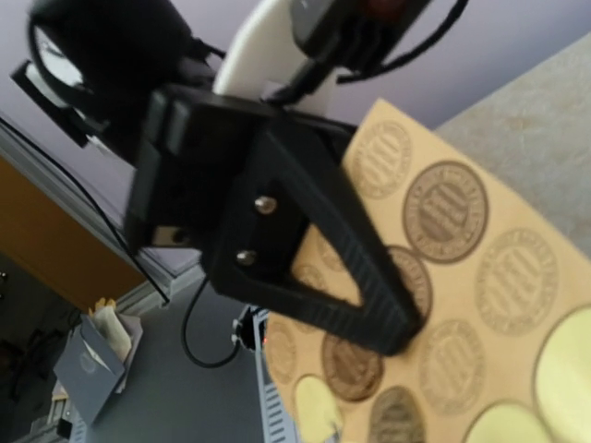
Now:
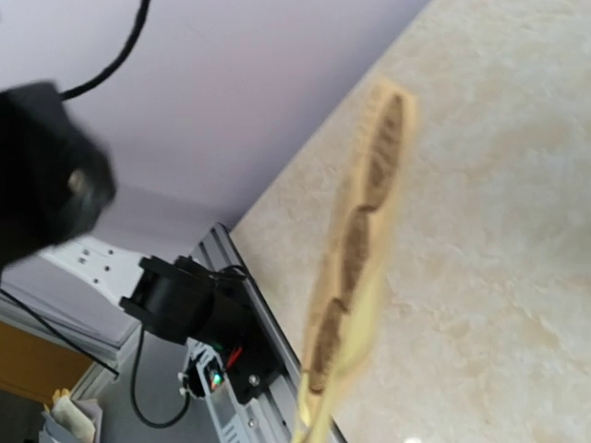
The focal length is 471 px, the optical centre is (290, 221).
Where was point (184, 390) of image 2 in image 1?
[235, 338]
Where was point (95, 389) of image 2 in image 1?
[141, 307]
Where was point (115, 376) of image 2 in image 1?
[165, 302]
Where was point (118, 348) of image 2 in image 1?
[174, 277]
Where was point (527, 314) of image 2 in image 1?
out of view
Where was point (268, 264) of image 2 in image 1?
hidden
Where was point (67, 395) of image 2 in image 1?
[113, 306]
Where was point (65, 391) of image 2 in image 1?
[111, 302]
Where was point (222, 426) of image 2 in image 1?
[266, 384]
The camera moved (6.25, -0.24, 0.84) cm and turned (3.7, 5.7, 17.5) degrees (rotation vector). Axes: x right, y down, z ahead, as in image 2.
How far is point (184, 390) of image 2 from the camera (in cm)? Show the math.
Match in image 1: (235, 338)
Lens distortion: too large to triangulate
Depth: about 57.5 cm
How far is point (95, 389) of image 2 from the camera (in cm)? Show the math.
Match in image 1: (141, 307)
Lens distortion: too large to triangulate
Depth: about 76.1 cm
